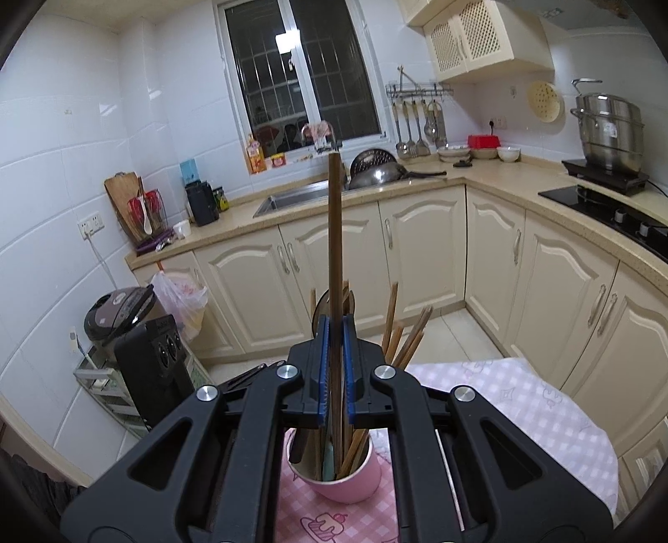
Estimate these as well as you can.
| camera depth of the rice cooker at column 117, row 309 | 620 mm |
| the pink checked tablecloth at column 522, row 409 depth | 234 mm |
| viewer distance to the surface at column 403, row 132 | 1472 mm |
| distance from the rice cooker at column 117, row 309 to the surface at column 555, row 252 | 1430 mm |
